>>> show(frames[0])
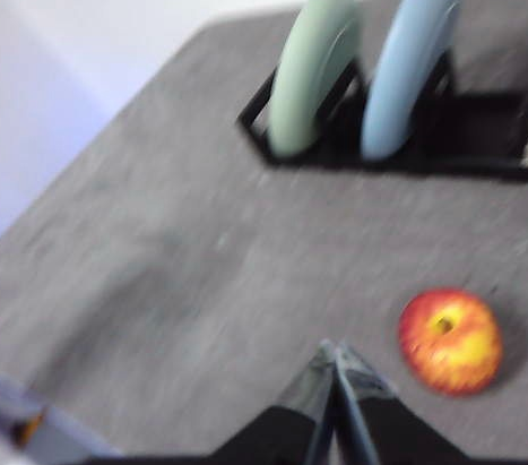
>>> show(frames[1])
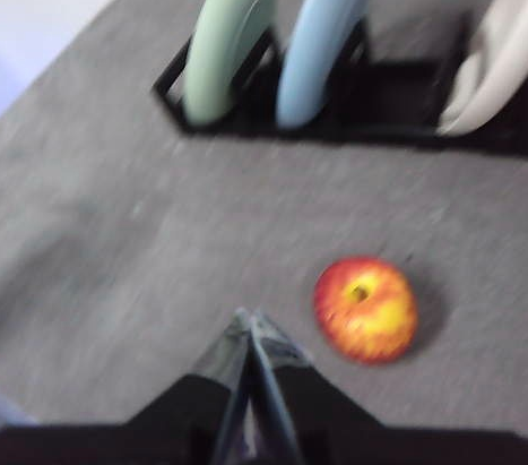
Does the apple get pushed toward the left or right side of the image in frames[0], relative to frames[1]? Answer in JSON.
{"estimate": "right"}
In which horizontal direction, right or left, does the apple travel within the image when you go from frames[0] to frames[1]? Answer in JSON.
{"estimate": "left"}
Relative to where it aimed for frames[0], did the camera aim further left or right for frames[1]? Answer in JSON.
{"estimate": "right"}
